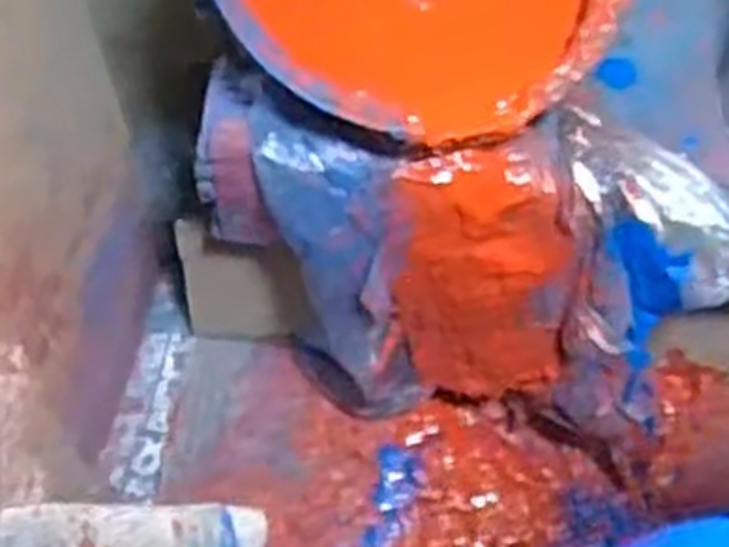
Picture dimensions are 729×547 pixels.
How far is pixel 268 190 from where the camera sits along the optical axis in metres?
0.604

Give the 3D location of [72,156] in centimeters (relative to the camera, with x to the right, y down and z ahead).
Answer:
(-15.5, -6.3, 67.1)

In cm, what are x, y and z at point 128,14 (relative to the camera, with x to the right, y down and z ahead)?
(-19.3, -21.3, 102.3)

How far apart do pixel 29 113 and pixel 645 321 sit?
32.1cm

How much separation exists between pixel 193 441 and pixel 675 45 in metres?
0.396

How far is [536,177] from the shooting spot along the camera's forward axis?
60.3 centimetres

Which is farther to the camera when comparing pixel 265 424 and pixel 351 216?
pixel 265 424

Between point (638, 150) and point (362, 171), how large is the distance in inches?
5.21

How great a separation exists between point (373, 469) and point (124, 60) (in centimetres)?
42.4

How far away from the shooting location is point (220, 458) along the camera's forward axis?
821mm

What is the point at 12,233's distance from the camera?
2.040 feet

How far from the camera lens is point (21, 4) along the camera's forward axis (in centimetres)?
56.8

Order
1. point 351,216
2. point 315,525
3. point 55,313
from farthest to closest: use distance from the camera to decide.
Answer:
point 315,525 > point 55,313 > point 351,216

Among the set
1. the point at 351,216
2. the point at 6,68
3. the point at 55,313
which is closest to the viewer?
the point at 6,68

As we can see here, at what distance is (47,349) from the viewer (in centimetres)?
68.8

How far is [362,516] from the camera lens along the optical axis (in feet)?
2.601

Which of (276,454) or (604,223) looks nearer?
(604,223)

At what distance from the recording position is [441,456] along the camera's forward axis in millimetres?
790

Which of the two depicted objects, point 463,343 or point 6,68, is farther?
point 463,343

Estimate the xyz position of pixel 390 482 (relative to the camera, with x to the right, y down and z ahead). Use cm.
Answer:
(1.7, 13.0, 79.1)

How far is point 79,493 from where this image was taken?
2.563ft

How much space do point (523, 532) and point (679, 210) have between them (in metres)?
0.272

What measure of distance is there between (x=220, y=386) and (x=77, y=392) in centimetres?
11.2
